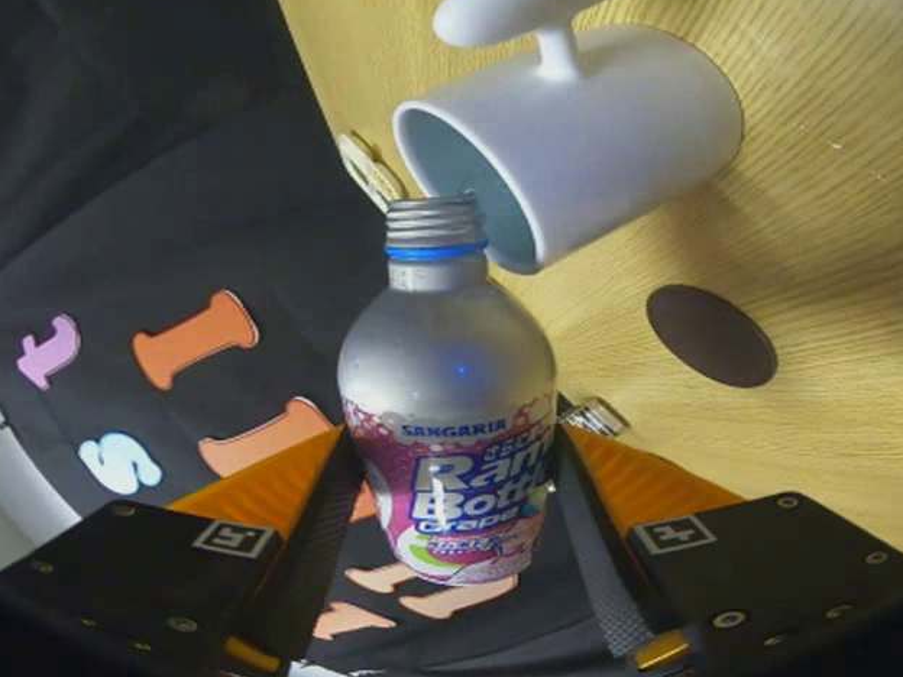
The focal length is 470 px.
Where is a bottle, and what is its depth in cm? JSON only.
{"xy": [444, 356], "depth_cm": 10.6}
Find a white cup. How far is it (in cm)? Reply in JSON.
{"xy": [592, 125], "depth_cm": 10.5}
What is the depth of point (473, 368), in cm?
10.6
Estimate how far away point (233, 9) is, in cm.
55.1
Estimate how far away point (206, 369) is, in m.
0.77
